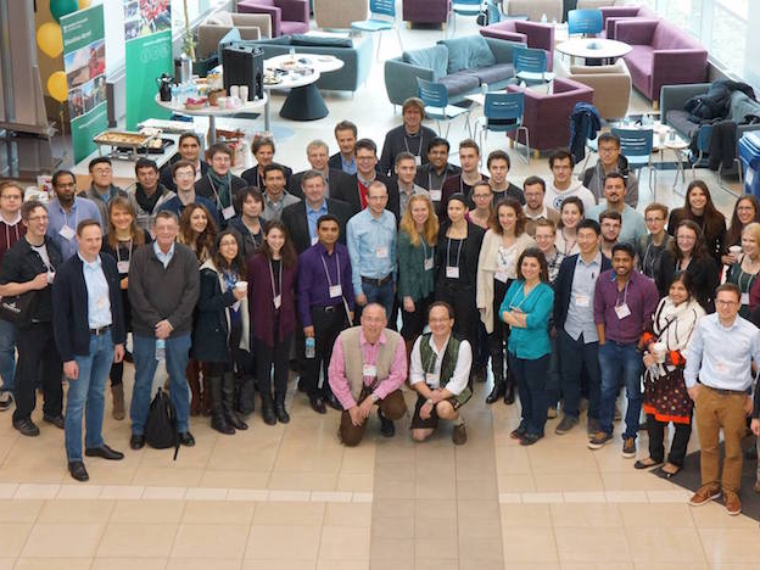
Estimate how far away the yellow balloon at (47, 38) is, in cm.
1310.2
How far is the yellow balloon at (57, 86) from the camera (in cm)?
1334.8
